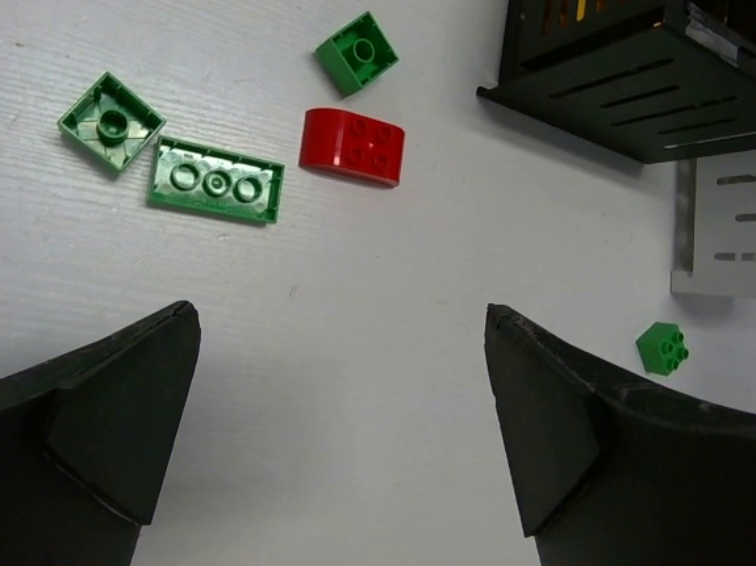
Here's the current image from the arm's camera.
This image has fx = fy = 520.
Prompt: Does the TCP fall short of the square green brick at (109,121) after 9 cm along its heading?
Response: yes

Prompt: Is the small green brick at (358,54) at a distance of less than 33 cm from the tips of the gripper fingers?
Response: yes

Prompt: Does the extended centerline of the gripper come within 4.5 cm of the square green brick at (109,121)?
Response: no

